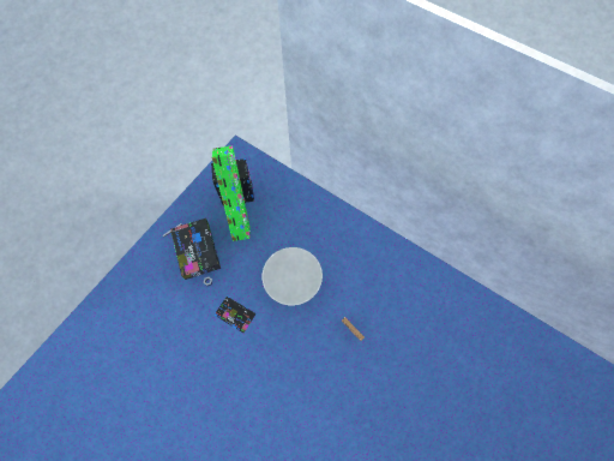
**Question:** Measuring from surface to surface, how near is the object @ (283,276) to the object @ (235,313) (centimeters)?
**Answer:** about 6 centimeters

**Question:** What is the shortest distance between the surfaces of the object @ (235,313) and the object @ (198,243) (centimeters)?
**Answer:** about 7 centimeters

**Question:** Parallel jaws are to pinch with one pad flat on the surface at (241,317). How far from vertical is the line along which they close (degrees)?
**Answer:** about 0°

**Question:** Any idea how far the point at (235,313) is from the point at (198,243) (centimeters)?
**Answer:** about 20 centimeters

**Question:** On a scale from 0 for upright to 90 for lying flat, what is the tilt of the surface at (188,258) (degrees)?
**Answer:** about 90°

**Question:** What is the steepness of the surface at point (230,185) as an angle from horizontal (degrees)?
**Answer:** about 59°

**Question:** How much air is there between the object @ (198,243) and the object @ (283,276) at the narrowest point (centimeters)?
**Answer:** about 11 centimeters

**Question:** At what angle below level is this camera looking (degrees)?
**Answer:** about 67°

